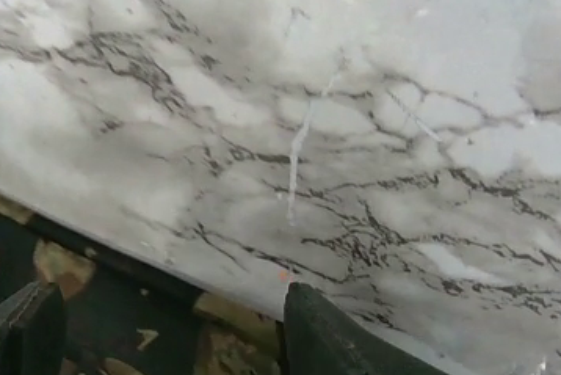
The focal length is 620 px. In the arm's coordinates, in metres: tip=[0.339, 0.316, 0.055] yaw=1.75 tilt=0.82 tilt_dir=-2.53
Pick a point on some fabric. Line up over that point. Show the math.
Fabric: at (170, 361)
Spot straight below the gripper: (221, 269)
Gap right in the picture: about -0.013 m
Gap up in the picture: about -0.026 m
Picture right, in the arm's axes = (cos(yaw), sin(yaw)) = (cos(1.75), sin(1.75)) = (-0.178, 0.984)
Picture up, in the arm's axes = (-sin(yaw), cos(yaw)) = (-0.984, -0.178)
Move = gap right * picture right + gap up * picture up = -0.013 * (-0.178, 0.984) + (-0.026) * (-0.984, -0.178) = (0.028, -0.008) m
Target = tip + move = (0.339, 0.316) + (0.028, -0.008) = (0.367, 0.308) m
Length of the move = sqrt(0.028^2 + (-0.008)^2) = 0.029 m
Lined up already (within 0.02 m)? 0.029 >= 0.02, so no
